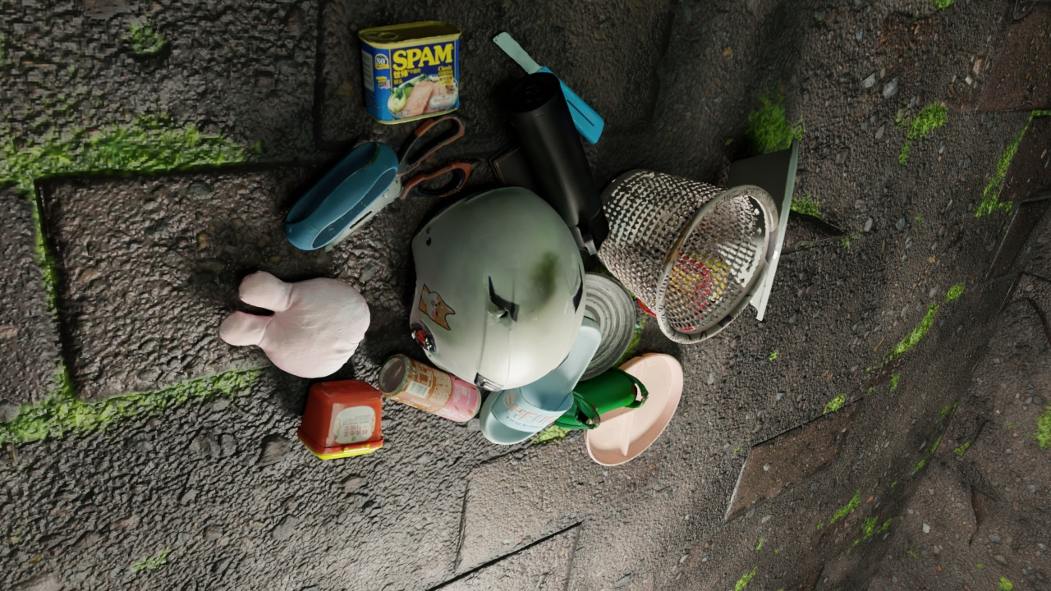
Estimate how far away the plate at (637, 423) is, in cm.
133.5
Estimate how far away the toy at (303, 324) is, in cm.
83.0
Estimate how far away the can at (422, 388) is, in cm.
99.5
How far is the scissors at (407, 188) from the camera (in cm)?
85.6
